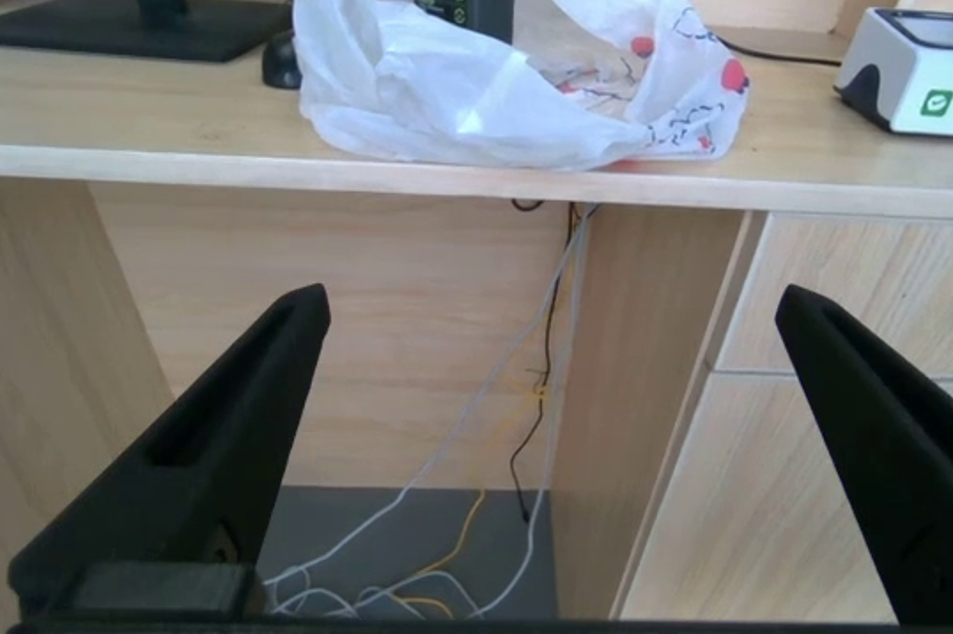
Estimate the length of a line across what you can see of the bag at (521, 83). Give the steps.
Physical size ≈ 29.0 cm
Opposite edges: (303, 83), (748, 83)
Size in the image = 748 - 303 = 445 px
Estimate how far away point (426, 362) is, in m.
1.014
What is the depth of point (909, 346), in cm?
42.5
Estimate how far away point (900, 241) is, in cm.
36.4
